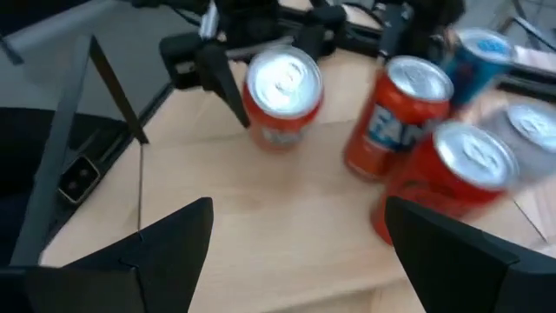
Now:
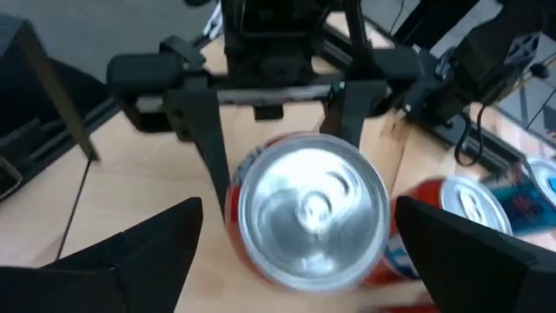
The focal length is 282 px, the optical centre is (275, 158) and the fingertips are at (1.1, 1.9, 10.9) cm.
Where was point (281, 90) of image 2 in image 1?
[263, 44]
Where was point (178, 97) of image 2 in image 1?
[201, 54]
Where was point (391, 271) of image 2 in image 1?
[383, 152]
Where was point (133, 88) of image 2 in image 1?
[175, 54]
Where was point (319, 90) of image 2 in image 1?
[286, 41]
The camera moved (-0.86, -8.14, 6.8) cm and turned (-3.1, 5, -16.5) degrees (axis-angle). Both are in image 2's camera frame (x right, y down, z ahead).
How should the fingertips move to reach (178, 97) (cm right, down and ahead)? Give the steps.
Match in image 1: (201, 54)
Lens distortion: small
Corrected for the turn = (201, 54) rotated by (3.1, -5, 16.5) degrees = (209, 13)
Disparity in y = 13 - 97 = -84 px
Pixels from centre = 13 - 158 = -145 px
Depth = (focal length · move down - pixels from centre · move ahead) / disparity = (282 · (-8.14) - (-145) · 6.8) / (-84) = (-2295.48 - (-986)) / (-84) = -1309.48 / (-84) = 15.6 cm
Right of the camera = (x - centre x) · depth / focal length = (178 - 275) · 15.6 / 282 = -5.4 cm
Down from the camera = (y - centre y) · depth / focal length = (97 - 158) · 15.6 / 282 = -3.4 cm
Offset = (right, down, depth) - fingertips = (-5.4, -3.4, 15.6) - (1.1, 1.9, 10.9) = (-6.5, -5.3, 4.7) cm
Between the fingers? no
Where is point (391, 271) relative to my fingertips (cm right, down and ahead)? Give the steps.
Match in image 1: (383, 152)
Lens distortion: small
Corrected for the turn = (383, 152) rotated by (3.1, -5, 16.5) degrees = (355, 164)
Disparity in y = 164 - 271 = -107 px
Pixels from centre = 164 - 158 = 6 px
Depth = (focal length · move down - pixels from centre · move ahead) / disparity = (282 · (-8.14) - 6 · 6.8) / (-107) = (-2295.48 - 40.8) / (-107) = -2336.28 / (-107) = 21.8 cm
Right of the camera = (x - centre x) · depth / focal length = (391 - 275) · 21.8 / 282 = 9.0 cm
Down from the camera = (y - centre y) · depth / focal length = (271 - 158) · 21.8 / 282 = 8.7 cm
Offset = (right, down, depth) - fingertips = (9.0, 8.7, 21.8) - (1.1, 1.9, 10.9) = (7.9, 6.8, 10.9) cm
Between the fingers? no
